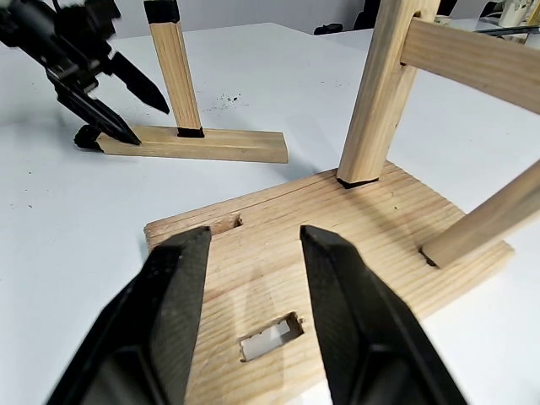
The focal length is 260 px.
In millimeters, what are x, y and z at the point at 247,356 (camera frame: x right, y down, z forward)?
(-10, 76, 139)

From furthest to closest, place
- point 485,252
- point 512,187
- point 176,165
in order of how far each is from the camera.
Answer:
point 176,165
point 485,252
point 512,187

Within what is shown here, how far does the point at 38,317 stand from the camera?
6.62 inches

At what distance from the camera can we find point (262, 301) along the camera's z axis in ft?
0.502

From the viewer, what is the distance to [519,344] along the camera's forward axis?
0.526ft

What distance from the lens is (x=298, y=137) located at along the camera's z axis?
0.327 m

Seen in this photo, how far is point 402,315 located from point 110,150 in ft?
1.075

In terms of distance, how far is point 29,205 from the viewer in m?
0.239

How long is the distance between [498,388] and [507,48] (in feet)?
0.591

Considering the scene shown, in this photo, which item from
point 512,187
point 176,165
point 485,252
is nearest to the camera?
point 512,187

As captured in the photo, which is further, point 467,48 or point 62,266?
point 62,266

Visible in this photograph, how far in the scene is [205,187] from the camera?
0.258 m

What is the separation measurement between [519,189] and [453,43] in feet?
0.270

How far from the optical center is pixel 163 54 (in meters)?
0.235

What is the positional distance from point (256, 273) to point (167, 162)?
0.617ft

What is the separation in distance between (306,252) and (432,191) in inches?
6.96

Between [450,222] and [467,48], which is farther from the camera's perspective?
[450,222]

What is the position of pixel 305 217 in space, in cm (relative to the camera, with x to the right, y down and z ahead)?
(3.0, 0.0, 19.8)

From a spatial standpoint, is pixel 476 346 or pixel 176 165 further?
pixel 176 165

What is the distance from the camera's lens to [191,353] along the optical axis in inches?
3.01

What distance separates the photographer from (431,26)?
0.140 m

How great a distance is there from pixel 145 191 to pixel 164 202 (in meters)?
0.027

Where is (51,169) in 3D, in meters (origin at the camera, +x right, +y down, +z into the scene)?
(-0.231, -0.052, 0.276)
